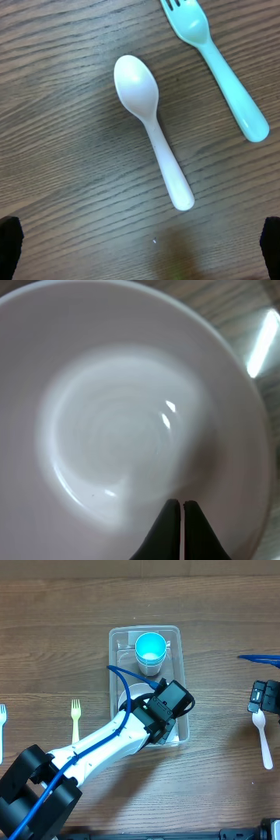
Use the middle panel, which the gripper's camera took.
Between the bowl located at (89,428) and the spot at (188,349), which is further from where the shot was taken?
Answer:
the bowl located at (89,428)
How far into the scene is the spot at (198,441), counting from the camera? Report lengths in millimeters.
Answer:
approximately 136 mm
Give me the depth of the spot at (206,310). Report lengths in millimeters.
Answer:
approximately 131 mm
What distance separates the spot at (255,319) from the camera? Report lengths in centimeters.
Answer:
approximately 12.3 cm
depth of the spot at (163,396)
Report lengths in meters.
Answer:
approximately 0.138 m
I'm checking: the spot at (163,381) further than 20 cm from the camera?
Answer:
nope
